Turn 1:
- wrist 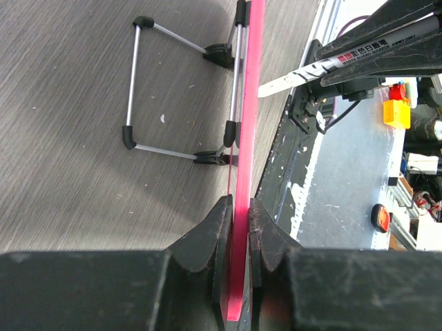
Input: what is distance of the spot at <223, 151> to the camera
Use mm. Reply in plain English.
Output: It's 419 millimetres away.
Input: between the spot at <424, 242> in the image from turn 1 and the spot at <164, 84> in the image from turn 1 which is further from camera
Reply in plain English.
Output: The spot at <424, 242> in the image from turn 1 is the farther one.
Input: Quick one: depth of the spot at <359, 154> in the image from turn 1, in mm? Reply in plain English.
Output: Maybe 731 millimetres.
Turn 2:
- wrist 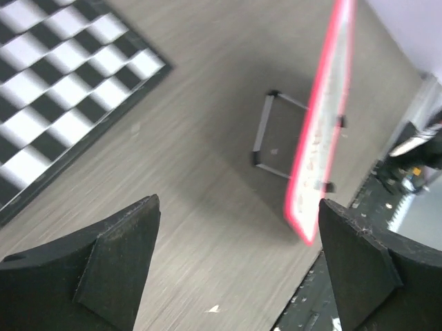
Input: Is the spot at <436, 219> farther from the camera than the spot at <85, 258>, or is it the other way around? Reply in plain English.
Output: The spot at <436, 219>, it's more distant.
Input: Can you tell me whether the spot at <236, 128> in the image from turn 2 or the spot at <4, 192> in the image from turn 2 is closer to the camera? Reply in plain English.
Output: Looks like the spot at <4, 192> in the image from turn 2.
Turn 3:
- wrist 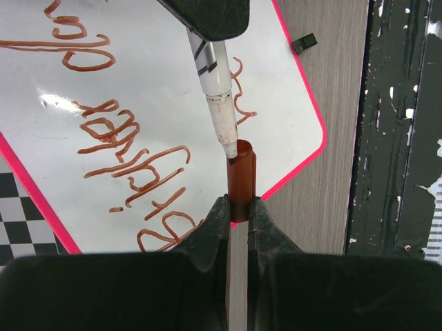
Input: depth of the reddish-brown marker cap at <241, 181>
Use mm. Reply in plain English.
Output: About 126 millimetres from the camera.
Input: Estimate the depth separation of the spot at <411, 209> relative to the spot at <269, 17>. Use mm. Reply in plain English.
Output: Something like 62 millimetres.
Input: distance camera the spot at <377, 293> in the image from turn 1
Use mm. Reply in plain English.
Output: Depth: 29 millimetres.
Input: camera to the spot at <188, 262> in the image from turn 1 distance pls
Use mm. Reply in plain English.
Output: It's roughly 71 millimetres from the lens.
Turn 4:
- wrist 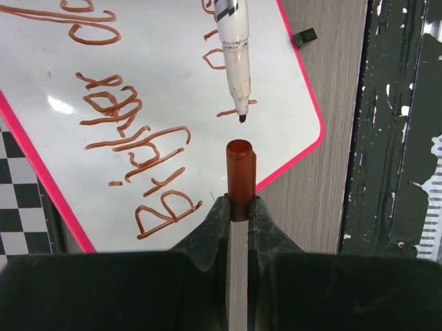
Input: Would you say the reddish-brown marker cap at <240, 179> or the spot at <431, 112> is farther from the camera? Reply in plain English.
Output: That would be the spot at <431, 112>.
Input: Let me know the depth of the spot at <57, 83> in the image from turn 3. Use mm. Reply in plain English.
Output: The camera is 193 millimetres from the spot at <57, 83> in the image from turn 3.
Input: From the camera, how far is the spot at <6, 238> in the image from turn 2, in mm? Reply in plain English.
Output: Somewhere near 374 millimetres.
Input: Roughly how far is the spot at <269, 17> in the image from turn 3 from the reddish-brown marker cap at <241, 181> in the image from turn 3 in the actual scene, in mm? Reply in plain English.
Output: It comes to 245 millimetres.
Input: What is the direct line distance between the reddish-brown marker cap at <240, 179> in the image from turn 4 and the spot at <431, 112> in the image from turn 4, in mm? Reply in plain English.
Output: Best guess: 338 millimetres.
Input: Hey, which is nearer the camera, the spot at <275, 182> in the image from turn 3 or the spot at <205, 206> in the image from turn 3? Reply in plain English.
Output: The closer one is the spot at <205, 206> in the image from turn 3.
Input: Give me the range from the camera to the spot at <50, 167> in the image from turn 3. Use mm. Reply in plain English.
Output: Depth: 188 millimetres.
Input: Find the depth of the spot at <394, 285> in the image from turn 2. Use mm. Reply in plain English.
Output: 72 millimetres, roughly.
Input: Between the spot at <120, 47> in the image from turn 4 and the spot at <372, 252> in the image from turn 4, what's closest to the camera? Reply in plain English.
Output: The spot at <120, 47> in the image from turn 4 is the nearer one.
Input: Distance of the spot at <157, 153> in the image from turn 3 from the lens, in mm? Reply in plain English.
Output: 226 millimetres, roughly.
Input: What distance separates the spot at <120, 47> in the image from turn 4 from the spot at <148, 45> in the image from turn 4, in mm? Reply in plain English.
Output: Estimated: 22 millimetres.
